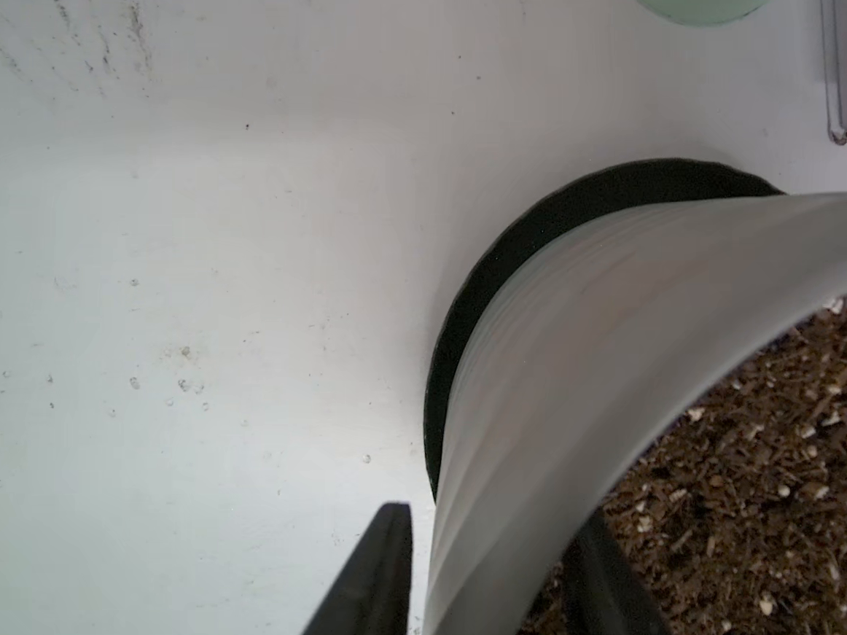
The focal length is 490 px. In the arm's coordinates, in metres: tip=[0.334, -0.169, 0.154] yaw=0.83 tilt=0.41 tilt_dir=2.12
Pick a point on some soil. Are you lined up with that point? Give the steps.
Soil: pixel (816, 514)
Spot straight below the gripper: (492, 525)
Offset right in the image ≈ 0.114 m
Offset up in the image ≈ -0.038 m, after correcting for the viewing angle (in raw pixels, the point is above the landing spot)
Image right, in the arm's axes = (cos(yaw), sin(yaw)) = (cos(0.83), sin(0.83)) = (0.675, 0.738)
Image up, in the arm's axes = (-sin(yaw), cos(yaw)) = (-0.738, 0.675)
Move = offset right * image right + offset up * image up = 0.114 * (0.675, 0.738) + (-0.038) * (-0.738, 0.675) = (0.105, 0.058) m
Goal = tip + move = (0.334, -0.169) + (0.105, 0.058) = (0.439, -0.111) m
Distance to move = sqrt(0.105^2 + 0.058^2) = 0.120 m
Lined up (within 0.02 m)? 0.120 >= 0.02, so no
